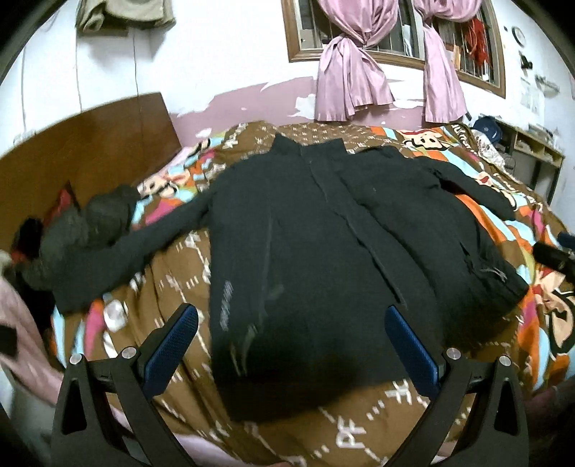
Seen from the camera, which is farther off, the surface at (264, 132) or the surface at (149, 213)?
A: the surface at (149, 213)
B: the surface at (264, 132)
B

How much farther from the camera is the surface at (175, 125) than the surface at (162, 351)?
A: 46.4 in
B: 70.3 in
A

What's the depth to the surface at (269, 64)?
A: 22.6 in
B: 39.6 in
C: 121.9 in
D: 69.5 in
B

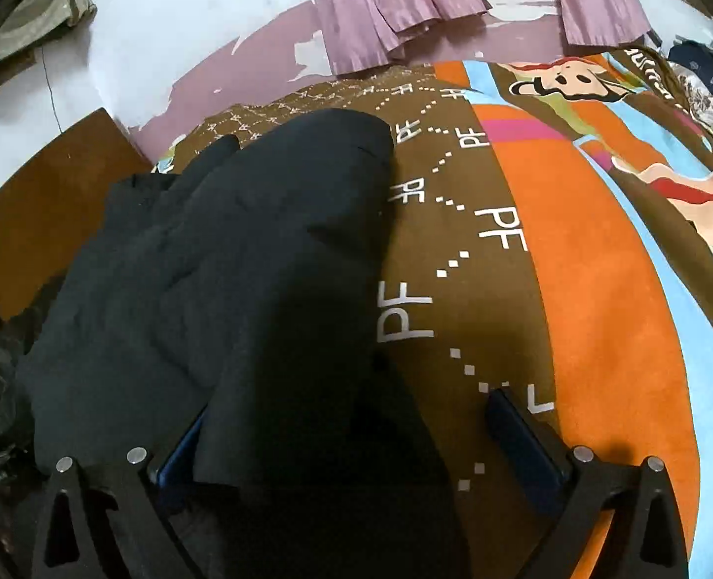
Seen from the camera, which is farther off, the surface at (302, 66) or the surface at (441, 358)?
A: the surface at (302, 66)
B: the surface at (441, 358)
A

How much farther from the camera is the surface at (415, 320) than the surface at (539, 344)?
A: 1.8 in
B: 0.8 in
B

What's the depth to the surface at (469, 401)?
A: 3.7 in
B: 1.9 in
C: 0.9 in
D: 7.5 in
A

